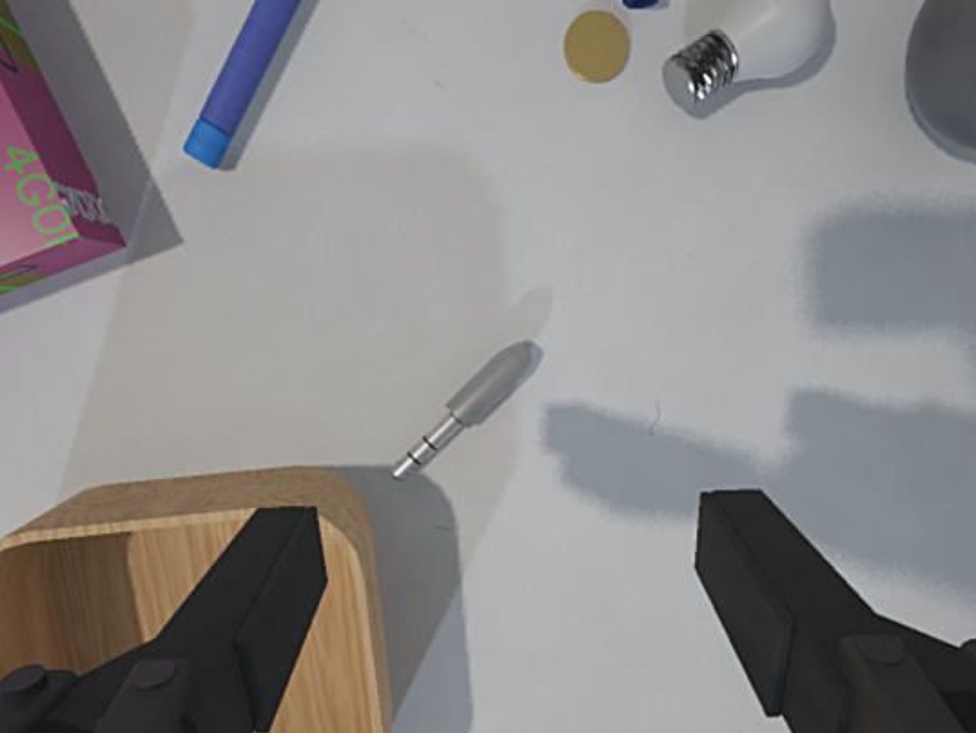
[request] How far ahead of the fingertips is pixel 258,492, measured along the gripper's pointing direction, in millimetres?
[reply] 76 mm
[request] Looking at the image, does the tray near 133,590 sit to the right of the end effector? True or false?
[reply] False
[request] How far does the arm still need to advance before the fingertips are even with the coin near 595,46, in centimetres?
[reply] 14.6 cm
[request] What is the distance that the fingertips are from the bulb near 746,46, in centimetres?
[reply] 17.4 cm
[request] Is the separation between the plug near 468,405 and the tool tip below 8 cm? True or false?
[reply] False
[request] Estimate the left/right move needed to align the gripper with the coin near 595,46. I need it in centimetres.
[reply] Right: 3.0 cm
